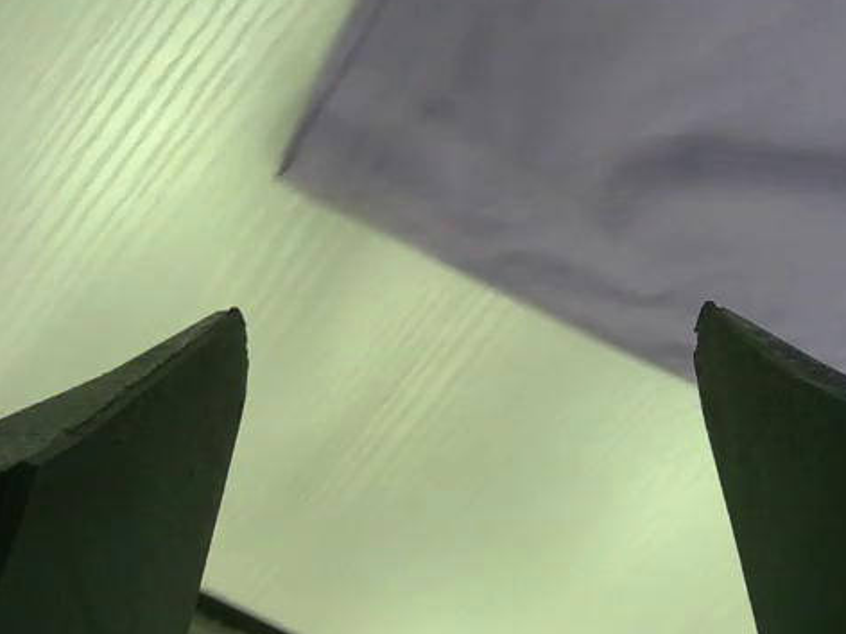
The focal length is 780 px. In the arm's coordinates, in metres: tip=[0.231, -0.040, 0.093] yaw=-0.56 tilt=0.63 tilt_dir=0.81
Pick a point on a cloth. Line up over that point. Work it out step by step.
Cloth: at (784, 54)
Going straight down, the gripper lands at: (432, 224)
Offset right in the image ≈ 0.104 m
Offset up in the image ≈ 0.049 m
Image right, in the arm's axes = (cos(yaw), sin(yaw)) = (cos(-0.56), sin(-0.56)) = (0.847, -0.531)
Image up, in the arm's axes = (-sin(yaw), cos(yaw)) = (0.531, 0.847)
Move = offset right * image right + offset up * image up = 0.104 * (0.847, -0.531) + 0.049 * (0.531, 0.847) = (0.114, -0.014) m
Goal = tip + move = (0.231, -0.040) + (0.114, -0.014) = (0.345, -0.054) m
Length of the move = sqrt(0.114^2 + (-0.014)^2) = 0.115 m
Lined up before moving (within 0.02 m)? 0.115 >= 0.02, so no
